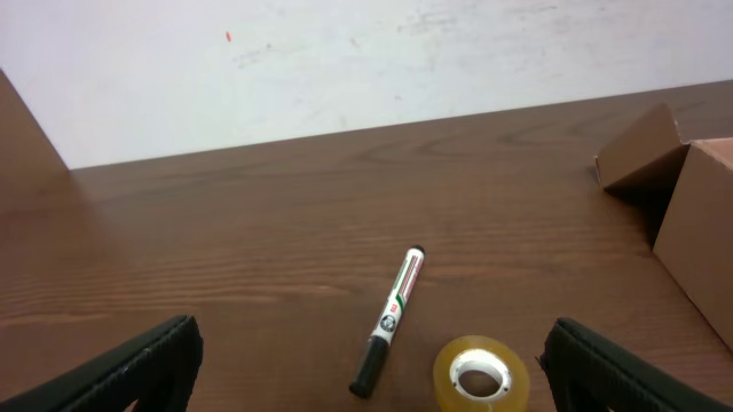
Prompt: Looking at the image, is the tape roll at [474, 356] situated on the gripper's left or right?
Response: Right

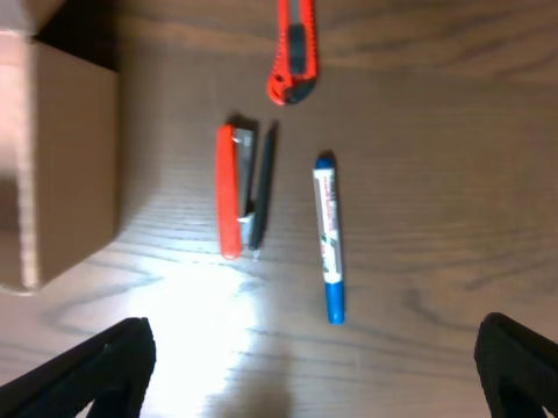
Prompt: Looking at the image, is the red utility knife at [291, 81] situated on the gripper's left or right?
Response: Left

